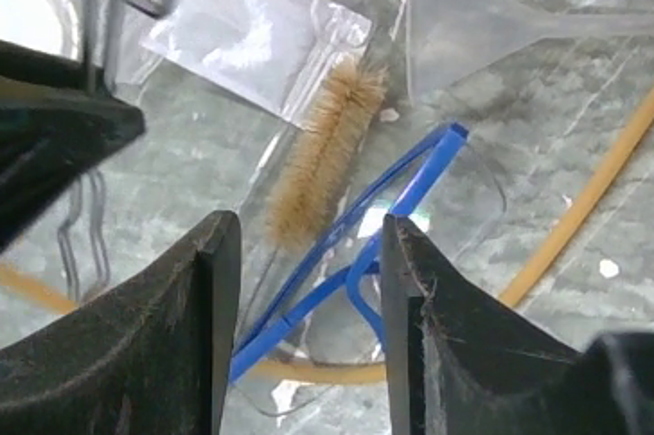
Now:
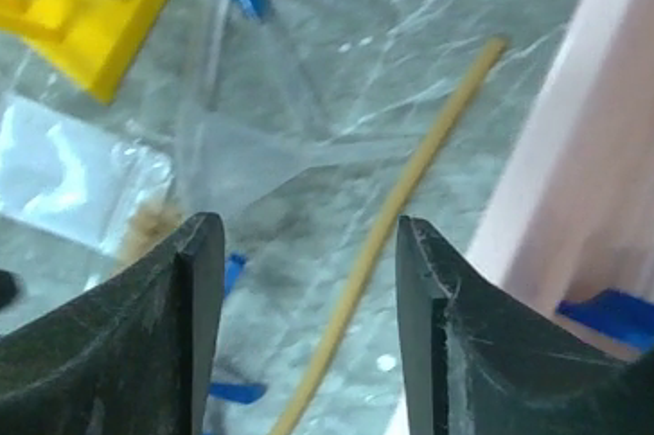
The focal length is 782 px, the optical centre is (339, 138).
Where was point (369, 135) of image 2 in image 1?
[615, 9]
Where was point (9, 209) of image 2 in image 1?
[186, 59]
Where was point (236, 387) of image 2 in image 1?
hidden
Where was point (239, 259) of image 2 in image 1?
[442, 138]
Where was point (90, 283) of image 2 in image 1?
[264, 149]
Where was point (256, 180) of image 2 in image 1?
[470, 51]
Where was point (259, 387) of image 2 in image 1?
hidden
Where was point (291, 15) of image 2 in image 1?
out of view
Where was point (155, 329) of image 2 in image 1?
on the gripper
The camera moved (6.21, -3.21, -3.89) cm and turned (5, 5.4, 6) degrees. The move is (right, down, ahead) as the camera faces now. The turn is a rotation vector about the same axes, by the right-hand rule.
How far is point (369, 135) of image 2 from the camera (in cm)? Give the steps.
In image 1: (615, 9)
Lens distortion: small
With the camera's turn undone = (615, 9) rotated by (-5, -5.4, -6) degrees = (521, 58)
Shift in x = 521 − 369 = 152 px
Pixels from centre = 521 − 339 = 182 px
Depth = (focal length × move right − pixels from centre × move ahead) ÷ shift = (782 × 6.21 − 182 × (-3.89)) ÷ 152 = (4856.22 − (-707.98)) ÷ 152 = 5564.2 ÷ 152 = 36.6 cm
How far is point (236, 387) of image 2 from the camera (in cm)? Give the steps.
In image 1: hidden, so can't triangulate
Depth ≈ 36.9 cm
